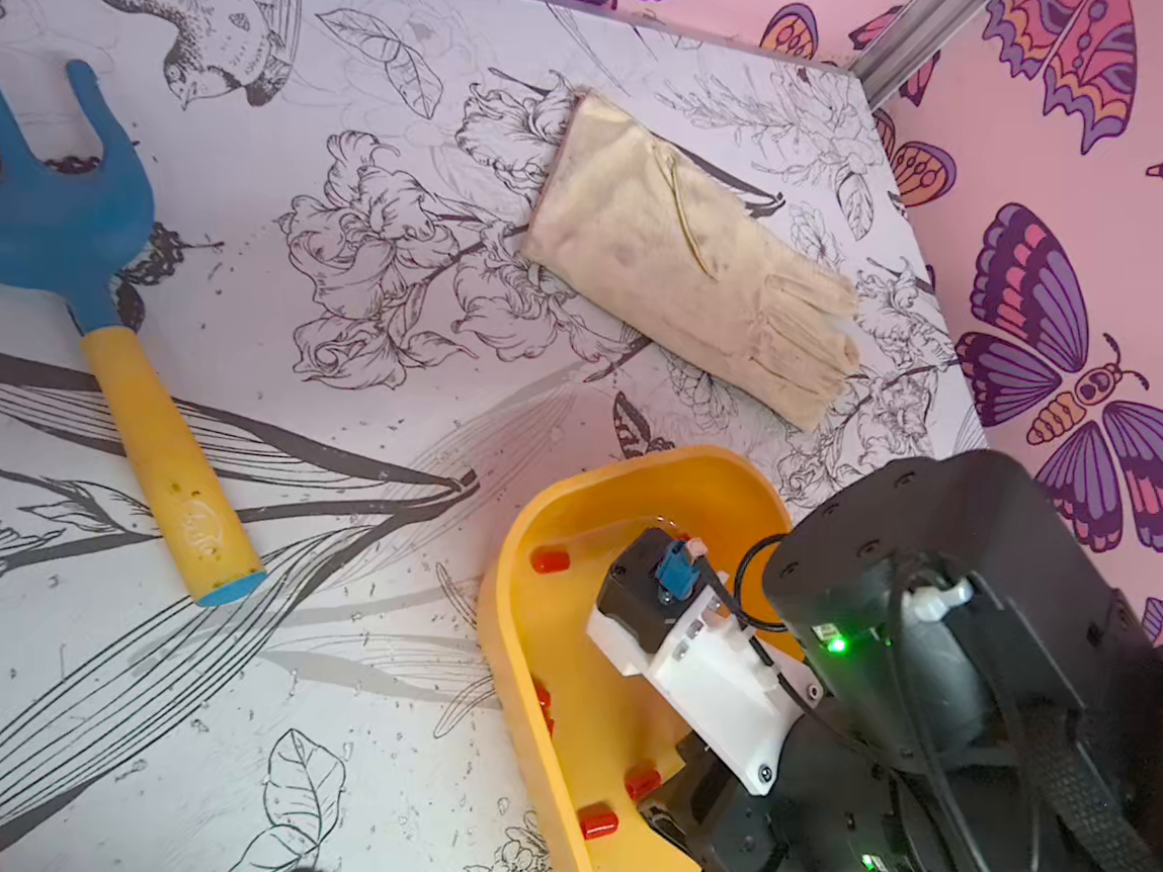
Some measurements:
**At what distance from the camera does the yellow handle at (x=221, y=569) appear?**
0.249 m

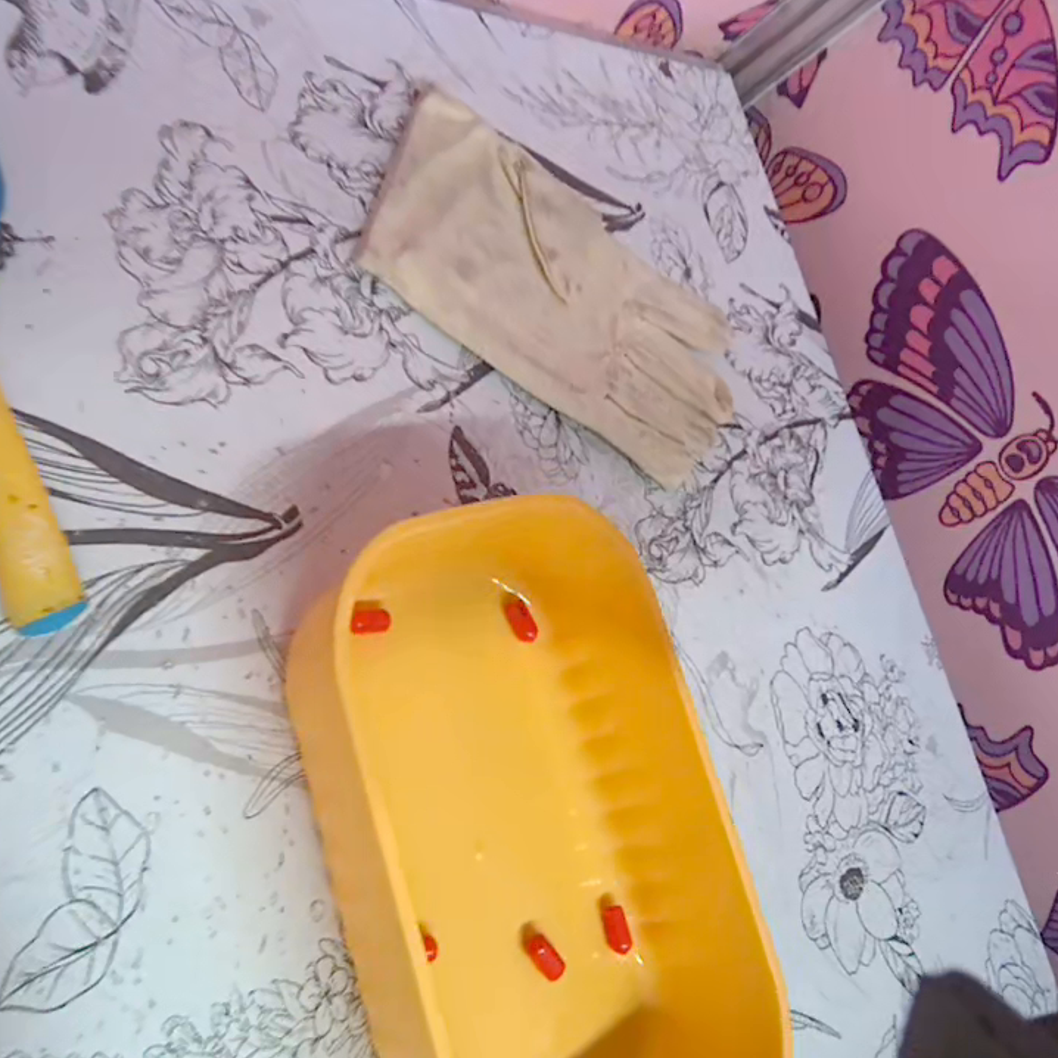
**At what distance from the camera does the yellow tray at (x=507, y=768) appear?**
0.436 m

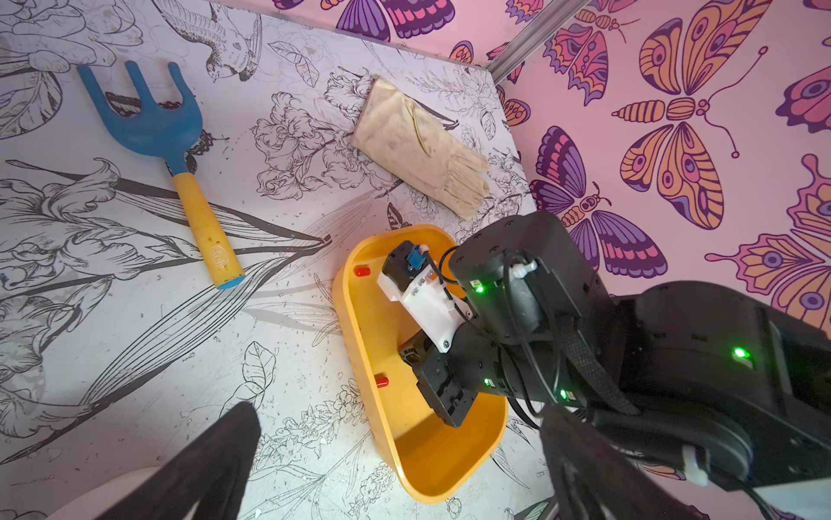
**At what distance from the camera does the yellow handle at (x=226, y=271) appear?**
0.256 m

